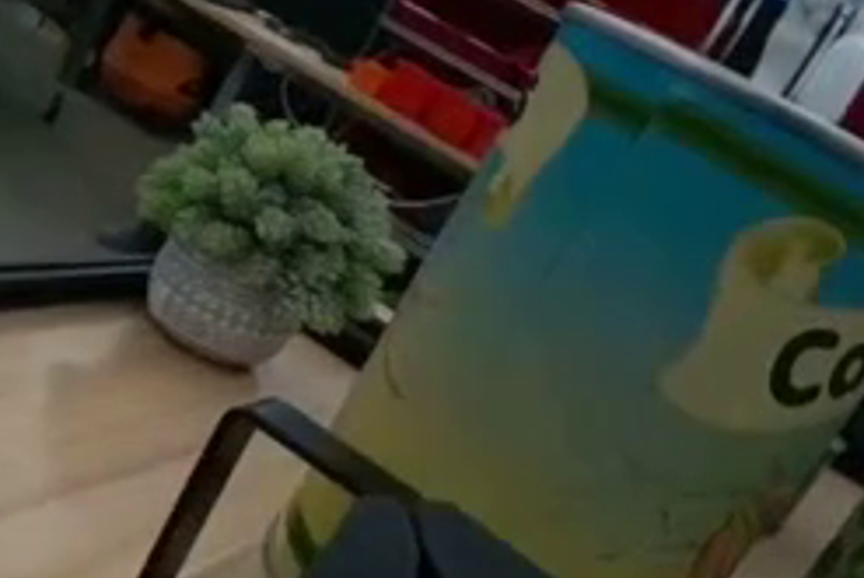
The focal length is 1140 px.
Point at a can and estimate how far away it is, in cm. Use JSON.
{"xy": [690, 264], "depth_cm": 14.3}
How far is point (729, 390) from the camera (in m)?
0.146
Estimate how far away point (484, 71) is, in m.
3.742
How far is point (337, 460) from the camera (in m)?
0.153
